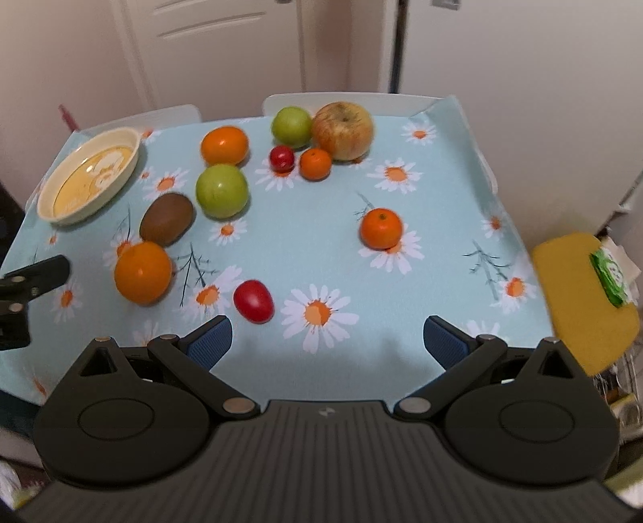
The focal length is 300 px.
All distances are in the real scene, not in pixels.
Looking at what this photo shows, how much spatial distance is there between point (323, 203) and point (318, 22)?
3.468 ft

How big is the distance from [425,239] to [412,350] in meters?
0.113

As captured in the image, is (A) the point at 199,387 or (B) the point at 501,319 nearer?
(A) the point at 199,387

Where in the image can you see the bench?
(581, 295)

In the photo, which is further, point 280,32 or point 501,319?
point 280,32

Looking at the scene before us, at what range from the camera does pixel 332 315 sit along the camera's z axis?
0.240 meters

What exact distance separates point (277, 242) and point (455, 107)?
29.0cm

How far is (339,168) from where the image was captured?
34.6cm

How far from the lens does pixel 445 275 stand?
0.259m

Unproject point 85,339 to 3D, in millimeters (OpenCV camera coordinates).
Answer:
(-240, 93, 219)

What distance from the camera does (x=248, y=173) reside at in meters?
0.345

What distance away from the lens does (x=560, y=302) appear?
561mm

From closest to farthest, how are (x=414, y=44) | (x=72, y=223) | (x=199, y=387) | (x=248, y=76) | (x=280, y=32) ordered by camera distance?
(x=199, y=387), (x=72, y=223), (x=414, y=44), (x=280, y=32), (x=248, y=76)

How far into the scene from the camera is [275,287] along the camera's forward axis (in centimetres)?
25.7

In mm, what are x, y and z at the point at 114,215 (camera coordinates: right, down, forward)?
(-269, -40, 313)

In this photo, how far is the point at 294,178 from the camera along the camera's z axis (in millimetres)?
337

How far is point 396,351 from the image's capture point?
0.221 metres

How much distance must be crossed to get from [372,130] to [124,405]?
335 millimetres
